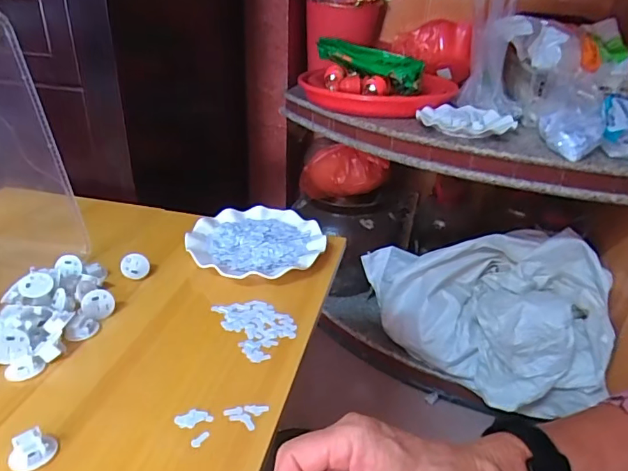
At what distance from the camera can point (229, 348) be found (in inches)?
19.64

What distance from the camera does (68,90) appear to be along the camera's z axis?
2.579ft

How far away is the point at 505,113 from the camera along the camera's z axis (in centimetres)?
97.2

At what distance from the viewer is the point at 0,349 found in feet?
1.503

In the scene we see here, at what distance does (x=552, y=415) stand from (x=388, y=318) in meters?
0.377

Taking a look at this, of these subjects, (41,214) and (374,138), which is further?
(374,138)

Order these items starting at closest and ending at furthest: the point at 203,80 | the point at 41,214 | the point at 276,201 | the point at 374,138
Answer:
1. the point at 41,214
2. the point at 374,138
3. the point at 203,80
4. the point at 276,201

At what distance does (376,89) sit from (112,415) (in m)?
0.819

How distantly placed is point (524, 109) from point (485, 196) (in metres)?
0.326

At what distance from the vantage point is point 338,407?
129.1 centimetres

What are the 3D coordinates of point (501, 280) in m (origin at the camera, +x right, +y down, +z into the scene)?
(0.423, 0.101, 1.090)

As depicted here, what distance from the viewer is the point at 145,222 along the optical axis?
755 mm

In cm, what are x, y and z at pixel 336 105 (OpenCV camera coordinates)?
(4.6, -27.1, 101.1)

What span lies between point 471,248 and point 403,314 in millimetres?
209

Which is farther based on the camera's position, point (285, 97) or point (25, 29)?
point (285, 97)

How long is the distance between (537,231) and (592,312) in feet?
0.800

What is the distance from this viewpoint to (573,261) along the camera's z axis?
3.288 feet

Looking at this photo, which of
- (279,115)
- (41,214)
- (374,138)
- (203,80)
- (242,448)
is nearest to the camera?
(242,448)

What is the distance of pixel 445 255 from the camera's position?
106.7 cm

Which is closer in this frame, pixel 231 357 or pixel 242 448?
pixel 242 448

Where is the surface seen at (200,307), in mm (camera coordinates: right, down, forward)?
(-133, 85, 567)

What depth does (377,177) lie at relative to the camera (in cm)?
119.8

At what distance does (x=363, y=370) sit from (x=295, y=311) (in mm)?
765
